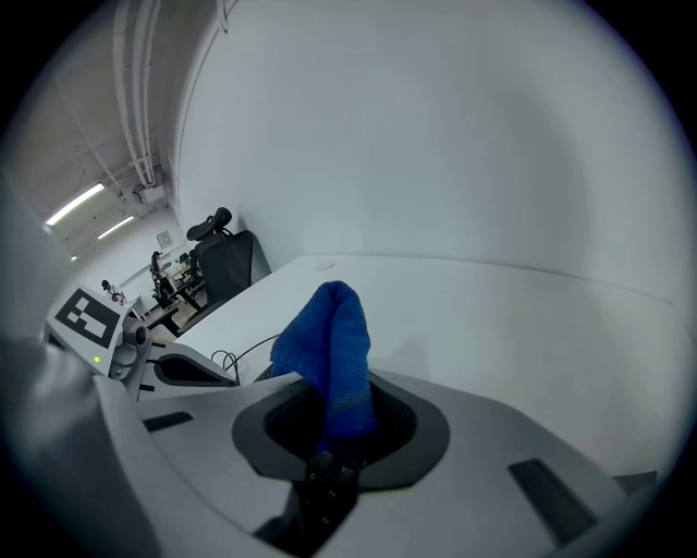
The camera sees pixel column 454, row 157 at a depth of 221 millimeters.
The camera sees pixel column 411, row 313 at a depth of 229 millimeters.
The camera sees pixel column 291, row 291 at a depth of 384 millimeters.
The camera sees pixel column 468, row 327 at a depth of 177 millimeters.
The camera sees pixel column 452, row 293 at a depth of 236 millimeters.
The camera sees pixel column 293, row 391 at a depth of 66 millimeters.
